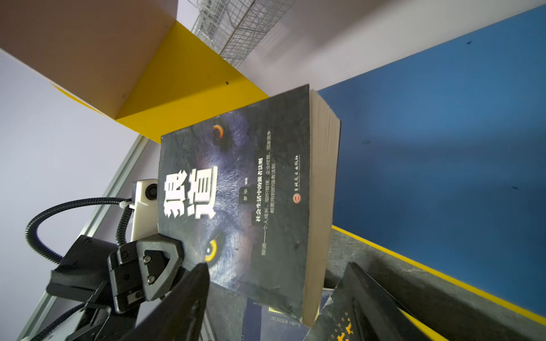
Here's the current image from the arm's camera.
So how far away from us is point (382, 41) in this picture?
416 mm, roughly.
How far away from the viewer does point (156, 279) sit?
224 mm.
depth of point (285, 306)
That's 115 mm.
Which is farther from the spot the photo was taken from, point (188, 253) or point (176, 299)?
Looks like point (188, 253).
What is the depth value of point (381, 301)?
Roughly 71 mm.
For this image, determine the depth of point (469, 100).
The depth is 154 mm.
